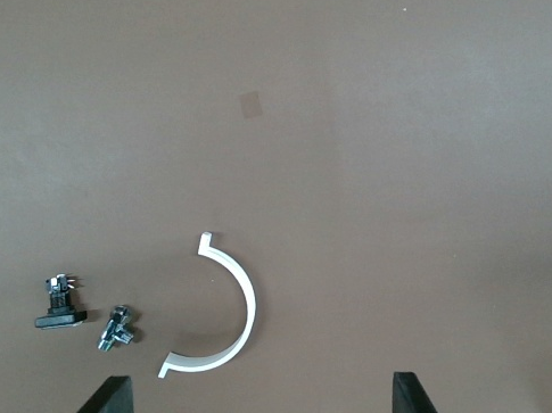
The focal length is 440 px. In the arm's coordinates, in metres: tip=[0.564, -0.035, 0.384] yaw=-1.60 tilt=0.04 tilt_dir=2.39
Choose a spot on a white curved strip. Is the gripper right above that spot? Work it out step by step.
White curved strip: pixel (250, 305)
Spot straight below the gripper: (292, 231)
Error right in the picture ≈ -0.052 m
Error up in the picture ≈ -0.089 m
Picture right, in the arm's axes = (cos(yaw), sin(yaw)) = (cos(-1.60), sin(-1.60)) = (-0.029, -1.000)
Picture up, in the arm's axes = (-sin(yaw), cos(yaw)) = (1.000, -0.029)
Move = error right · picture right + error up · picture up = -0.052 · (-0.029, -1.000) + (-0.089) · (1.000, -0.029) = (-0.087, 0.055) m
Target = tip + move = (0.564, -0.035) + (-0.087, 0.055) = (0.477, 0.020) m
Distance to move = √((-0.087)² + 0.055²) = 0.103 m
Lined up (within 0.02 m)? 0.103 ≥ 0.02, so no
